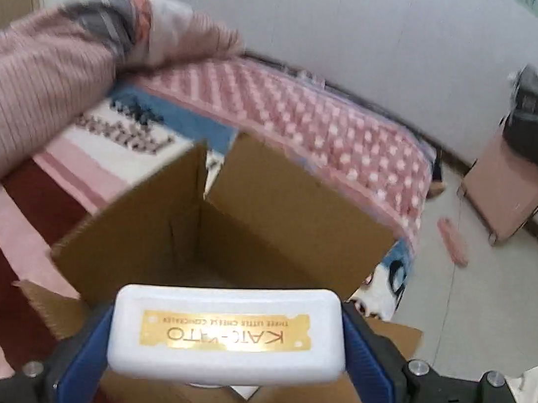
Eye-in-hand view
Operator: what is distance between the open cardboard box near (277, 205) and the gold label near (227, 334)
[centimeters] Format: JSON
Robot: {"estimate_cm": 15.5}
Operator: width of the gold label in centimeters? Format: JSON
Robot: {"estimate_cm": 1.2}
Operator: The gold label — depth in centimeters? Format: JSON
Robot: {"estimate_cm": 9.5}
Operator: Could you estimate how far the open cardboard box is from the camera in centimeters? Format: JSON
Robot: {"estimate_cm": 23.6}
